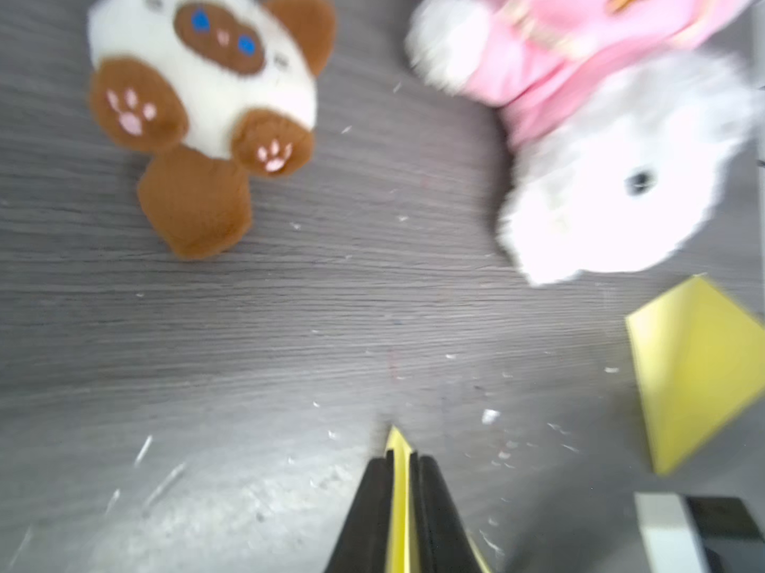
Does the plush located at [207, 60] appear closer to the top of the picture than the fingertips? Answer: Yes.
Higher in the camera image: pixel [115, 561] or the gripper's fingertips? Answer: The gripper's fingertips.
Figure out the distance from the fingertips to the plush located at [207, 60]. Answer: Approximately 0.139 metres.
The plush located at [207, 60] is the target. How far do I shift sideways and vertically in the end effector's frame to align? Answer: 0.063 metres left / 0.097 metres up.
